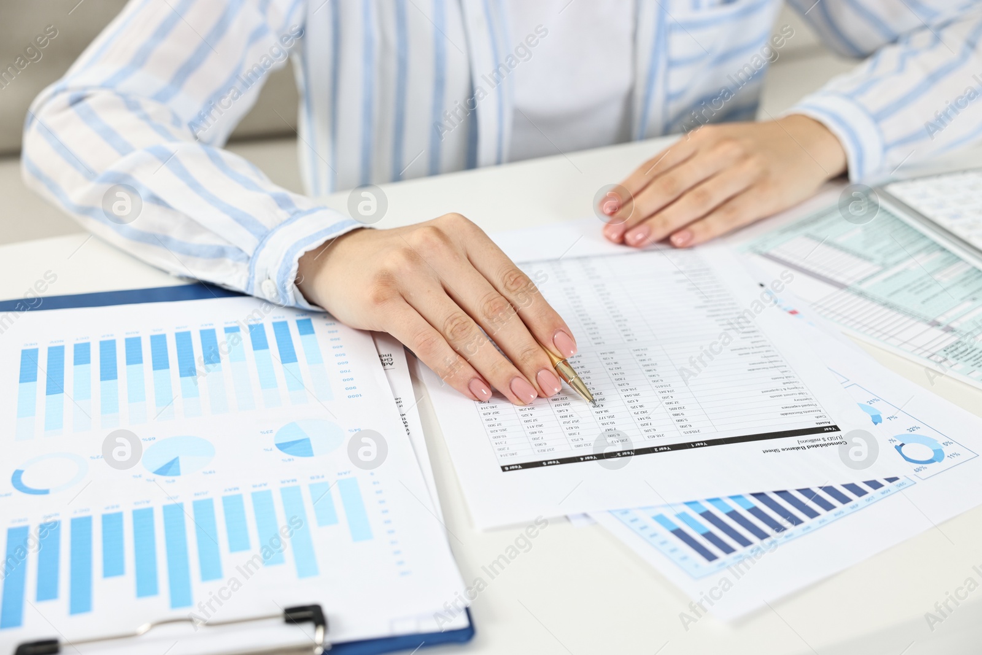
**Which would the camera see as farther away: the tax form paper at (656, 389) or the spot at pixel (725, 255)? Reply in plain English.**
That's the spot at pixel (725, 255).

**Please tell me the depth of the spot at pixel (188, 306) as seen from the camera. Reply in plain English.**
0.626 meters or so.

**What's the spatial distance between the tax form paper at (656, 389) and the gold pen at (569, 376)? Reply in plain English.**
I'd say 0.042 meters.

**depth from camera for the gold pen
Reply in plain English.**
I'd say 0.579 meters.

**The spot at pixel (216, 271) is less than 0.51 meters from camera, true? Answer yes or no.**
no

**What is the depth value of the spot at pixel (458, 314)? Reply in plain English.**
It's roughly 0.594 meters from the lens.

